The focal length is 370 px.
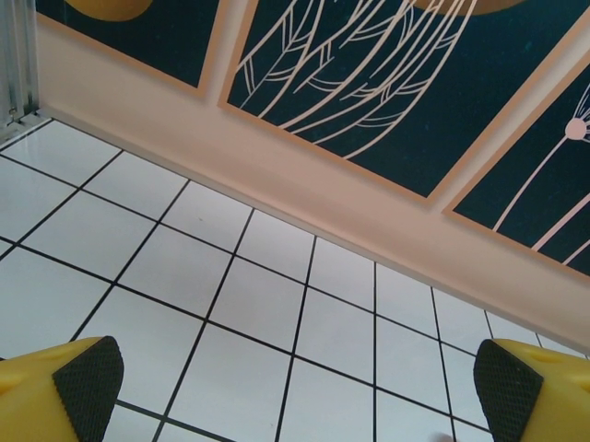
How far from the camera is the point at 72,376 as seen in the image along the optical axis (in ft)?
0.25

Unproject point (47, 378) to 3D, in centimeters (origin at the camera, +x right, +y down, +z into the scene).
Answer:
(-4.9, 3.1, 7.2)

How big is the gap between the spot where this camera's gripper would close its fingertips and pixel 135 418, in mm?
267

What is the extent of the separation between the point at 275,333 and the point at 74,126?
40.0cm

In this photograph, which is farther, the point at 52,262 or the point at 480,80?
the point at 480,80

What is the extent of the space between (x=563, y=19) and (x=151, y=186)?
0.50 m

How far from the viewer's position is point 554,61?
1.276ft

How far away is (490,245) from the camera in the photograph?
0.55 meters

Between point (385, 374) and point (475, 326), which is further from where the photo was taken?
point (475, 326)

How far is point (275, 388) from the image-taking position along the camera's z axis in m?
0.36

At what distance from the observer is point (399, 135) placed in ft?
1.54

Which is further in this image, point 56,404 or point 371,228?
point 371,228

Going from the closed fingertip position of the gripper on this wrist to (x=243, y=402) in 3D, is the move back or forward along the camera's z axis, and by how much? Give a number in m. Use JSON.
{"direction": "forward", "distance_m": 0.240}

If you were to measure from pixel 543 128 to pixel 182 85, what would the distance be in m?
0.45

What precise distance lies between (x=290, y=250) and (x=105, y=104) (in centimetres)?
33.4

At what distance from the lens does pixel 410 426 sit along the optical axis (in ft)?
1.26

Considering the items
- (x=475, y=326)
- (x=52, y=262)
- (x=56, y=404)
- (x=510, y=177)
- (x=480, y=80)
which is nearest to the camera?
(x=56, y=404)

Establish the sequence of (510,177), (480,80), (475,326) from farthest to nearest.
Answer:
(475,326) > (510,177) > (480,80)

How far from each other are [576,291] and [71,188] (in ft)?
2.43

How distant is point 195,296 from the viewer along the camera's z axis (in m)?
0.39

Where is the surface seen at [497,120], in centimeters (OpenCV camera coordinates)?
(24.6, -12.4, 43.6)

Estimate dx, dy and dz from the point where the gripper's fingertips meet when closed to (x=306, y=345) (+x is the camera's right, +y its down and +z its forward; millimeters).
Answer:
(13, 102, 309)

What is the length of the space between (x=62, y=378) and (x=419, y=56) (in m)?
0.44

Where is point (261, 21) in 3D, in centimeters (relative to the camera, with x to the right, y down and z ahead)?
(-3.7, -23.1, 41.5)

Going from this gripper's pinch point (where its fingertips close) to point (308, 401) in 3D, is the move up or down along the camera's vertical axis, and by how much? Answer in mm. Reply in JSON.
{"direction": "down", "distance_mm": 143}

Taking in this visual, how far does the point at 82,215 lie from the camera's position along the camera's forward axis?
40.5cm

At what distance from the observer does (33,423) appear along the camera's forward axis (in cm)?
6.6
